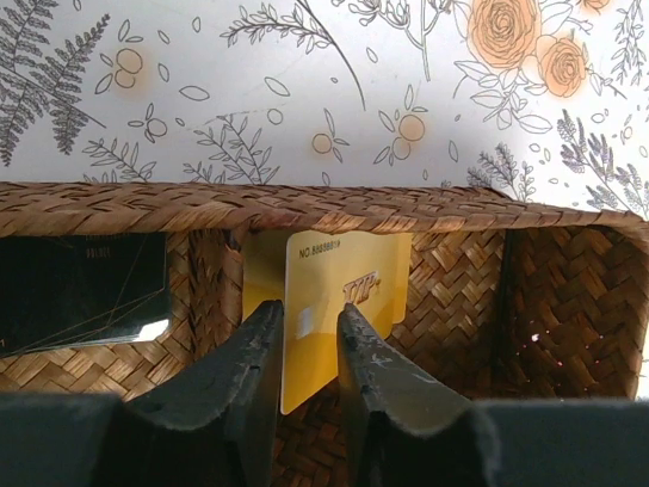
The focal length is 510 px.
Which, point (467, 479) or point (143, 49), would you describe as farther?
point (143, 49)

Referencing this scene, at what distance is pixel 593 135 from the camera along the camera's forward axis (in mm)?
264

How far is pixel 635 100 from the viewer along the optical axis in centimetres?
27.1

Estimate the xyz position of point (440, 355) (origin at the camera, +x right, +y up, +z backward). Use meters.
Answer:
(0.056, -0.054, -0.247)

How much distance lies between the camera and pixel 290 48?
19.9 cm

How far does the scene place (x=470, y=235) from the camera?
0.241m

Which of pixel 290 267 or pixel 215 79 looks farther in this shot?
pixel 215 79

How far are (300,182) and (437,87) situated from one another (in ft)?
0.246

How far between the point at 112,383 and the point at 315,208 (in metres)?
0.112

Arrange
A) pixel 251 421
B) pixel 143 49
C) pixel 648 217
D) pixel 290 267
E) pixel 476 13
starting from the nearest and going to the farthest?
pixel 251 421 < pixel 290 267 < pixel 143 49 < pixel 476 13 < pixel 648 217

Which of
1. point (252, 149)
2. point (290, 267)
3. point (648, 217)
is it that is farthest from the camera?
point (648, 217)

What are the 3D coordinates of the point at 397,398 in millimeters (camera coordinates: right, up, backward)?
(11, -24, -79)

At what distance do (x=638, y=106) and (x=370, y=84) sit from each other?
0.520 feet

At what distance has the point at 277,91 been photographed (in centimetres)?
20.0

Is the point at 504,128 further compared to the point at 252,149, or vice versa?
the point at 504,128

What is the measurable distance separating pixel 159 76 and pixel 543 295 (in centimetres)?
17.9

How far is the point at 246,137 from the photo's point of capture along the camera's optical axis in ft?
0.653

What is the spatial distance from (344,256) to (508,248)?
109mm

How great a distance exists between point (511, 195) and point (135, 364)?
0.187m

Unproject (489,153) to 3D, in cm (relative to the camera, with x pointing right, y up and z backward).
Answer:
(7.7, 4.2, -24.2)

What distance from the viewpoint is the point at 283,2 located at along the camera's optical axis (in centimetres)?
19.5

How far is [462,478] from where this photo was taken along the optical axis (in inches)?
1.52

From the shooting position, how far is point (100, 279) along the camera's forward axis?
18.1 cm
